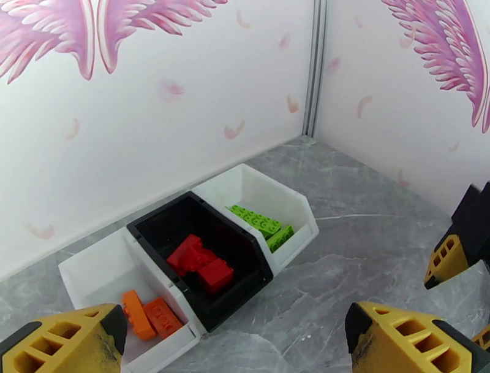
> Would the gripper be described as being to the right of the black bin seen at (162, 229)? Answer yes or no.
Yes.
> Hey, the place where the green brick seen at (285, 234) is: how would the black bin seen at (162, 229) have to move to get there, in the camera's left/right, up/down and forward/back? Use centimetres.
Right by 19.5 cm, then down by 0.9 cm, then forward by 2.4 cm.
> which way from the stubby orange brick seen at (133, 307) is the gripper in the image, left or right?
Right.
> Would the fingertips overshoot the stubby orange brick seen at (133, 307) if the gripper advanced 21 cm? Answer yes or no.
Yes.
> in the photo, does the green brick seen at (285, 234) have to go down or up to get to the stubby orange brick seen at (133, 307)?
Down.
